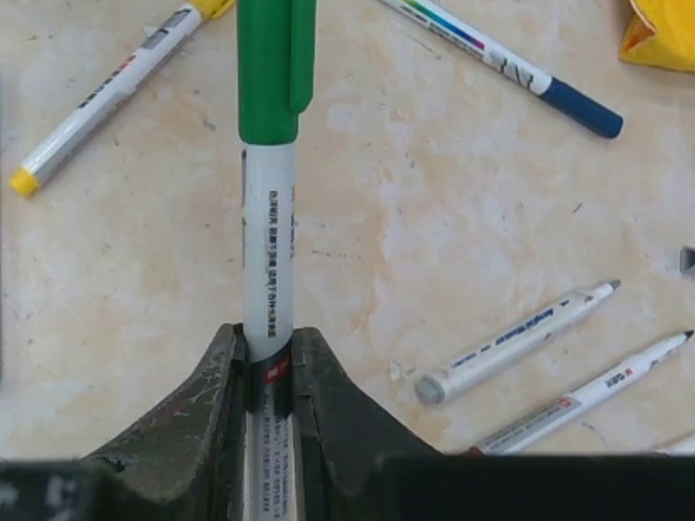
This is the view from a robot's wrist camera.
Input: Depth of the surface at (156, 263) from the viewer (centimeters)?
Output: The depth is 25.0 cm.
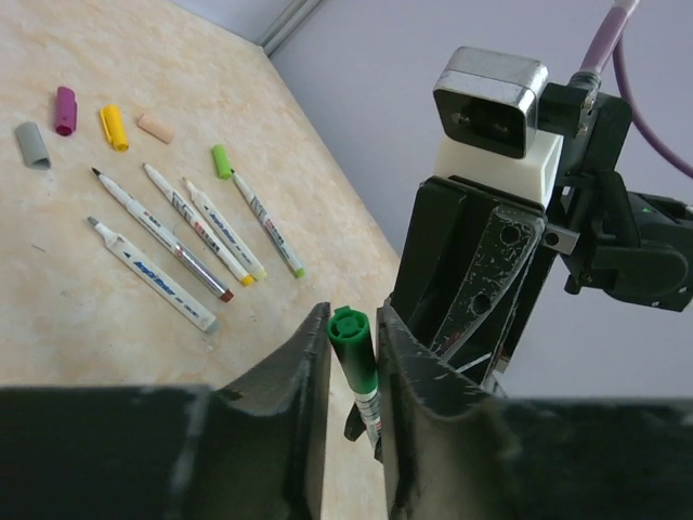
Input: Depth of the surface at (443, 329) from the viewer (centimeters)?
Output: The depth is 19.2 cm.
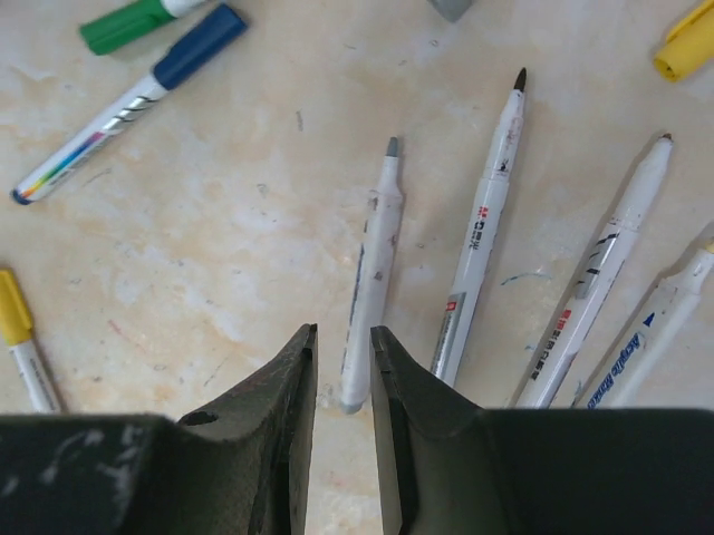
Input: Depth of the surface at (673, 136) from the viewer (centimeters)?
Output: The depth is 13.8 cm.
